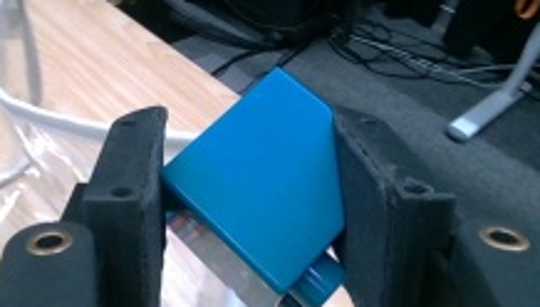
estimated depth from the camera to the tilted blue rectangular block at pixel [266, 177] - 0.10 m
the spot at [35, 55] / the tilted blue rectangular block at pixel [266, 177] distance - 0.30 m
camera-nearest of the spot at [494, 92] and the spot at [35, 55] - the spot at [35, 55]
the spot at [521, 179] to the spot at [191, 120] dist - 1.38 m
